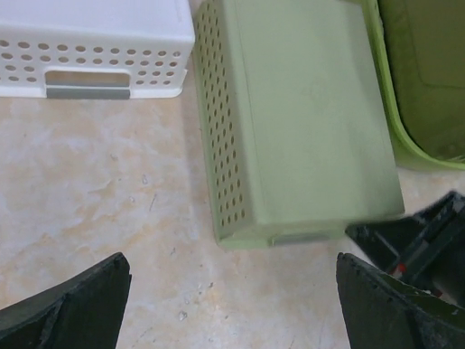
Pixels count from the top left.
sideways move needed to align with the lime-green large container seen at x=300, y=154?

6.5 cm to the right.

Tell me how far the end effector's fingertips are from the pale perforated basket seen at x=42, y=49.

~27.5 cm.

After a 50 cm push forward along its pointing axis, is the end effector still shy of the lime-green large container seen at x=300, y=154?

No.

